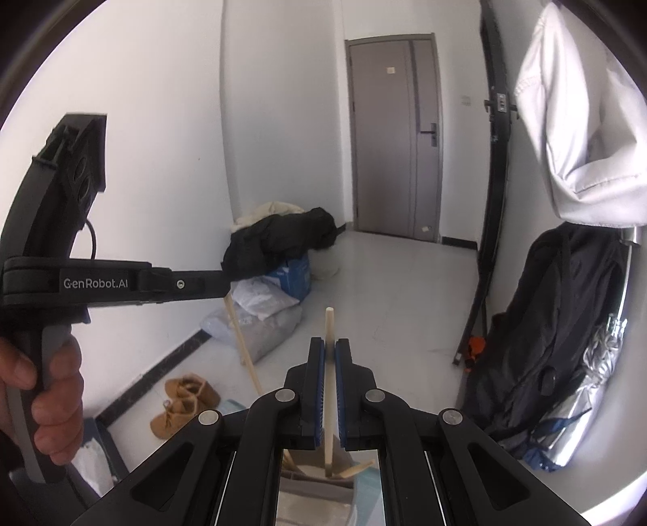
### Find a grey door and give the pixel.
x=394, y=138

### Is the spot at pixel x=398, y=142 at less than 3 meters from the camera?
Yes.

